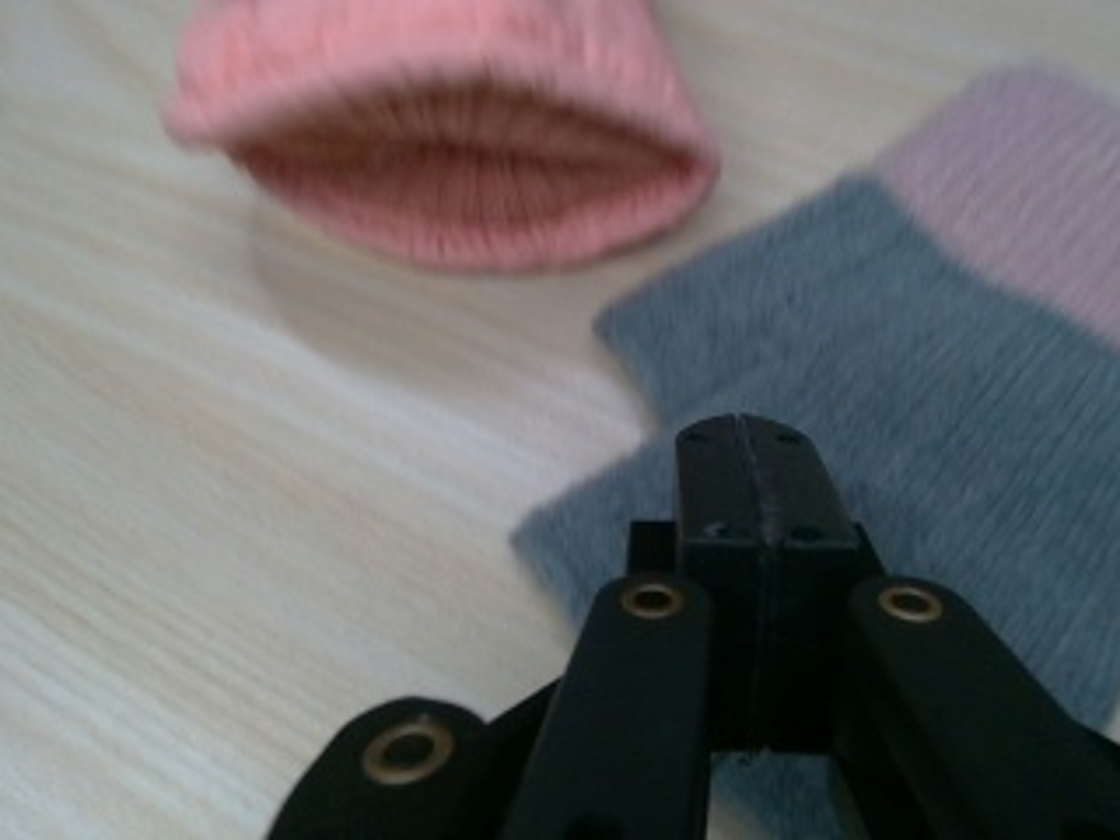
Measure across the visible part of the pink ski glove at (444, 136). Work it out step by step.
Physical size ≈ 9.3 cm
Endpoints: (173, 136), (708, 136)
Size in pixels = 708 − 173 = 535 px
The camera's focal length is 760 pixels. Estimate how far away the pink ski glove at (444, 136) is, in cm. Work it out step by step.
Depth = focal length × physical size ÷ size in pixels = 760 × 9.3 ÷ 535 = 13.2 cm
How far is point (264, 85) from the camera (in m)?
0.12
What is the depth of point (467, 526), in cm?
13.3
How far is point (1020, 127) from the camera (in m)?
0.18
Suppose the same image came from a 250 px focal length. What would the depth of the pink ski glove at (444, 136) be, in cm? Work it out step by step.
Depth = focal length × physical size ÷ size in pixels = 250 × 9.3 ÷ 535 = 4.3 cm
